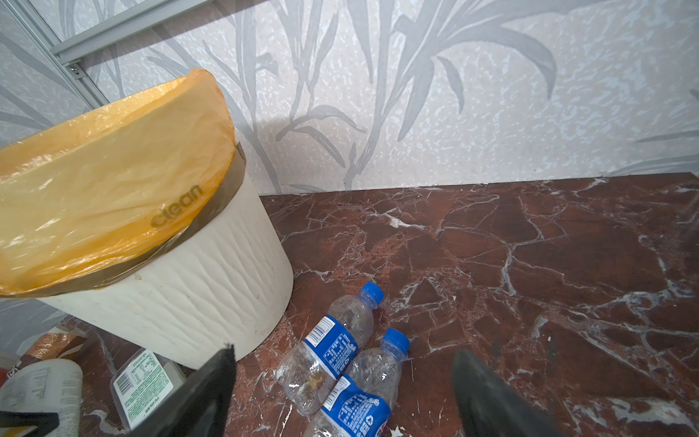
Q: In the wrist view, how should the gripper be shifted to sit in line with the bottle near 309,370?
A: 31 millimetres to the left; 168 millimetres down.
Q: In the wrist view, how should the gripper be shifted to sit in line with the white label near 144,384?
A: 254 millimetres to the left; 237 millimetres down.
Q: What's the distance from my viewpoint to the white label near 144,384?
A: 322 millimetres.
